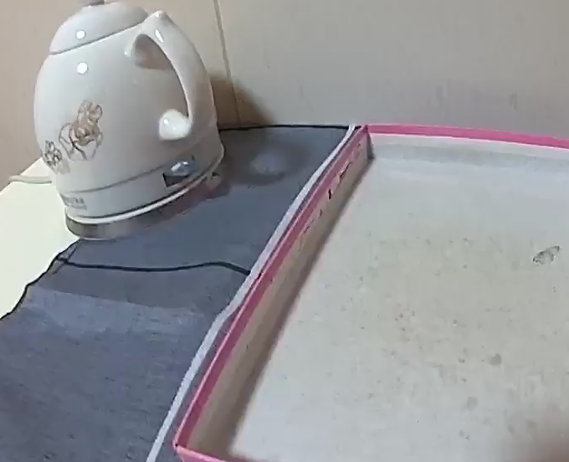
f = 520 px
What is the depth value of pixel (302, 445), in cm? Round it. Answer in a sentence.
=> Pixel (302, 445) appears at a camera distance of 21 centimeters.
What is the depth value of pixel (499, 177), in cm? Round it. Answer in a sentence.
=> Pixel (499, 177) appears at a camera distance of 36 centimeters.
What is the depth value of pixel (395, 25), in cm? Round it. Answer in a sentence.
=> Pixel (395, 25) appears at a camera distance of 40 centimeters.
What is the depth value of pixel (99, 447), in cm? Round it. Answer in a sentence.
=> Pixel (99, 447) appears at a camera distance of 23 centimeters.
